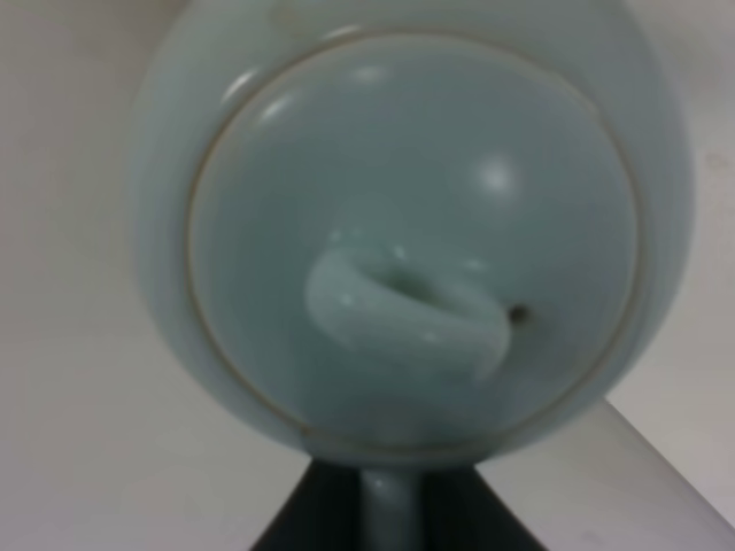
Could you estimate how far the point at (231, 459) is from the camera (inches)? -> 12 inches
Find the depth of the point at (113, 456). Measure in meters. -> 0.31 meters
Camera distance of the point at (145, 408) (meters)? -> 0.30 meters
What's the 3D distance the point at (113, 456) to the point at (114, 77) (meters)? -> 0.16 meters
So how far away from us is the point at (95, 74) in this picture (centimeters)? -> 25 centimeters
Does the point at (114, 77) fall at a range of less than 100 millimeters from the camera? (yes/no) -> no
